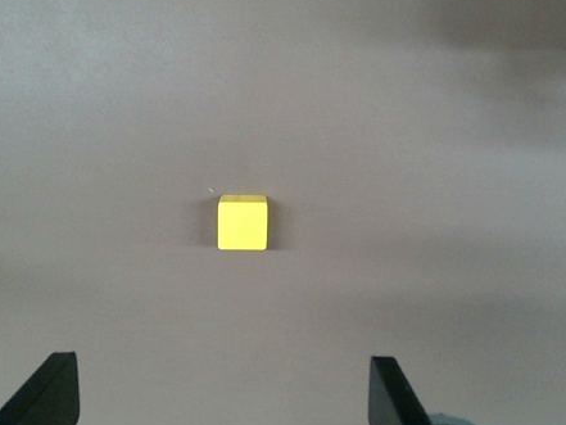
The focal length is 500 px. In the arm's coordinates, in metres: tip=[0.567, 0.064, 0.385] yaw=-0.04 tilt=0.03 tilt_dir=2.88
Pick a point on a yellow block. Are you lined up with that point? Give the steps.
Yellow block: pixel (241, 212)
Going straight down, the gripper lands at: (258, 210)
Error right in the image ≈ -0.017 m
Error up in the image ≈ -0.002 m
Image right, in the arm's axes = (cos(yaw), sin(yaw)) = (cos(-0.04), sin(-0.04)) = (0.999, -0.040)
Image up, in the arm's axes = (-sin(yaw), cos(yaw)) = (0.040, 0.999)
Move = error right × image right + error up × image up = -0.017 × (0.999, -0.040) + (-0.002) × (0.040, 0.999) = (-0.017, -0.001) m
Goal = tip + move = (0.567, 0.064) + (-0.017, -0.001) = (0.550, 0.063) m
Length of the move = √((-0.017)² + (-0.001)²) = 0.017 m
Lined up (within 0.02 m)? 0.017 < 0.02, so yes
